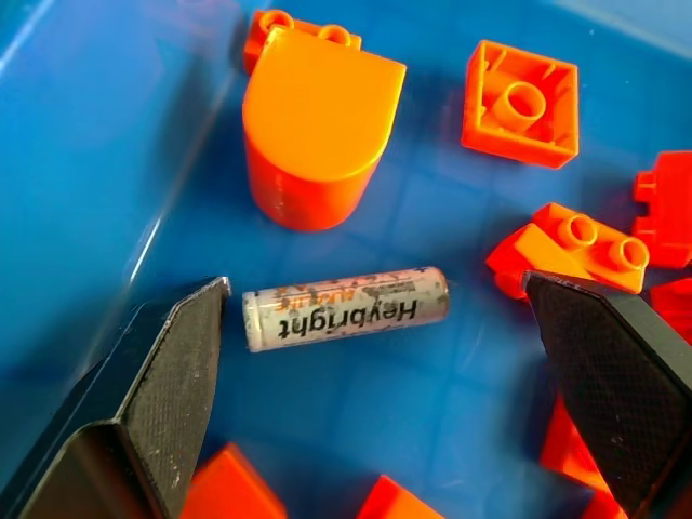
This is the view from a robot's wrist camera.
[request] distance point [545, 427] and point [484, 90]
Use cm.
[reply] 9.6
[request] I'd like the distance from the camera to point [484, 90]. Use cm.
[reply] 12.6
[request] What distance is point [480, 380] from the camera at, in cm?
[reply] 11.3
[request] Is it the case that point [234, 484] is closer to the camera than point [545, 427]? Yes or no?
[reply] yes
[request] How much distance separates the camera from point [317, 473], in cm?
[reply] 9.9
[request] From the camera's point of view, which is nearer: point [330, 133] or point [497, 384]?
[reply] point [330, 133]
